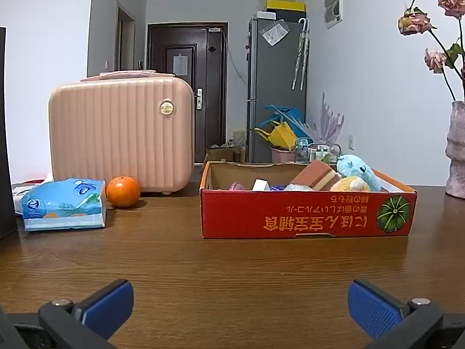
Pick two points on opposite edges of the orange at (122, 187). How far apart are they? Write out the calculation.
Real size ≈ 5.8 cm
Opposite edges: (121, 176), (124, 208)
Size in pixels = √((124 − 121)² + (208 − 176)²) = 32 px
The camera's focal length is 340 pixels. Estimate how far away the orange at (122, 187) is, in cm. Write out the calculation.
Distance from the camera = focal length × real size ÷ size in pixels = 340 × 5.8 ÷ 32 = 61.6 cm
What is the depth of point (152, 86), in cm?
60.2
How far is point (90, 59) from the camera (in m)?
2.552
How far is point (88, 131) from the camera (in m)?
0.610
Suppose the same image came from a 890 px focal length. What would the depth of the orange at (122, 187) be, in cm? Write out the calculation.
Distance from the camera = focal length × real size ÷ size in pixels = 890 × 5.8 ÷ 32 = 161.3 cm
